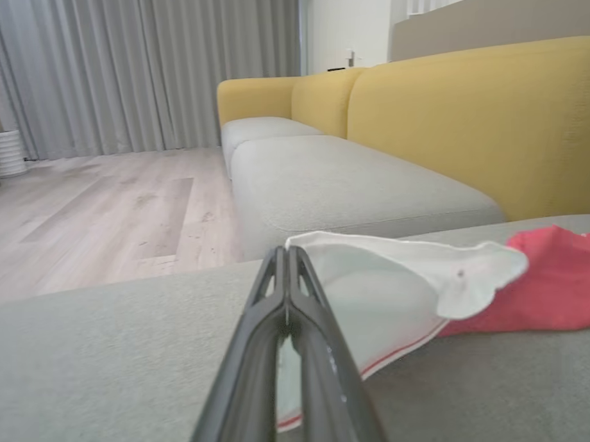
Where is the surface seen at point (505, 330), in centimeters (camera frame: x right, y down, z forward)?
(17.8, 9.3, 26.3)

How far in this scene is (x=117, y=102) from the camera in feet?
10.246

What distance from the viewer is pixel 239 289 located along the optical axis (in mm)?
345

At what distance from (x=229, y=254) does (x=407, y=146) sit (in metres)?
0.759

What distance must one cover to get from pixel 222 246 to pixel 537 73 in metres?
1.084

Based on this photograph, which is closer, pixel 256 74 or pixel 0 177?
pixel 0 177

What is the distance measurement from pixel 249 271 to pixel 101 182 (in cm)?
227.4

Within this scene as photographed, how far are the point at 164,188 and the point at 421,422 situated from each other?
2.068 metres

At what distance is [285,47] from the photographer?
3.325 metres

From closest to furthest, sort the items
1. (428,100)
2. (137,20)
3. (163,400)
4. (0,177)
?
(163,400) → (428,100) → (0,177) → (137,20)

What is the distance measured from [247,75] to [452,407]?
11.788 ft

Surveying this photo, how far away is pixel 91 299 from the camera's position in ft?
1.133

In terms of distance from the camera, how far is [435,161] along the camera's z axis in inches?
38.54

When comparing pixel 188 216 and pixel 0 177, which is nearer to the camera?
pixel 188 216

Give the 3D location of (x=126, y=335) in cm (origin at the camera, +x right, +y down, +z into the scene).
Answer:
(-15.7, 10.7, 28.1)

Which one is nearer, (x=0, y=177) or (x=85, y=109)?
(x=0, y=177)

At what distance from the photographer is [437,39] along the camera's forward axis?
138.7 cm

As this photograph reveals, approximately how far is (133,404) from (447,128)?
38.70 inches

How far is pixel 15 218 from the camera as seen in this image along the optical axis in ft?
5.238

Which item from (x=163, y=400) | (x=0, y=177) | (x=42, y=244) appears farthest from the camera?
(x=0, y=177)

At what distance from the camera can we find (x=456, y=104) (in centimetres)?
88.2

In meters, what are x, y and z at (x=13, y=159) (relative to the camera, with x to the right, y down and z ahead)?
(-2.312, -0.506, 2.442)

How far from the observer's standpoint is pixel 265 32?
10.604ft
